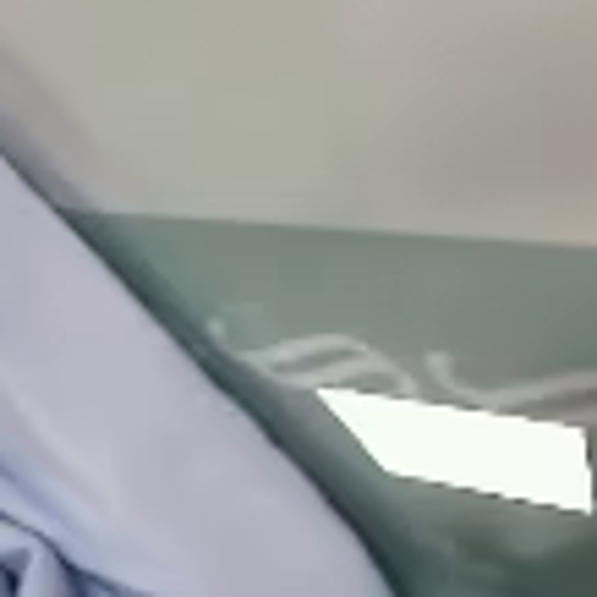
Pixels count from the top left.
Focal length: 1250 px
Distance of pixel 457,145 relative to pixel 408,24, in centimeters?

A straight line from pixel 408,24 to pixel 457,145 would be 1.4 cm long.

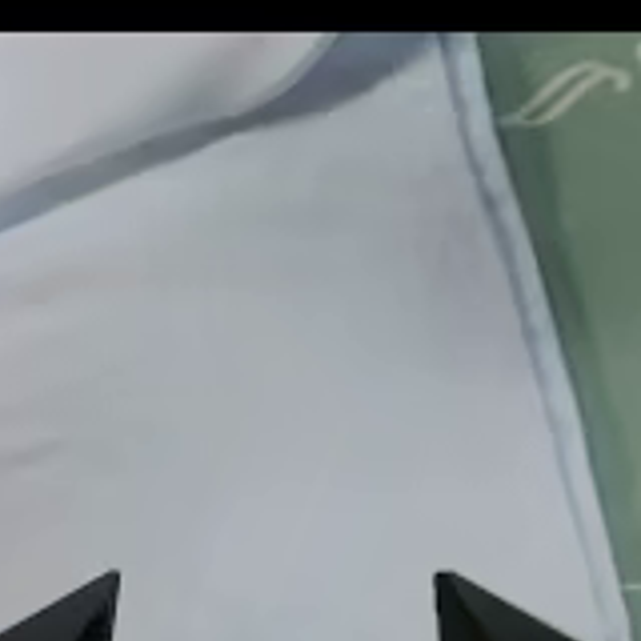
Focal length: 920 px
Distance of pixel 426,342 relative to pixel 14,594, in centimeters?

A straight line from pixel 14,594 to pixel 426,342 would be 24.8 cm long.

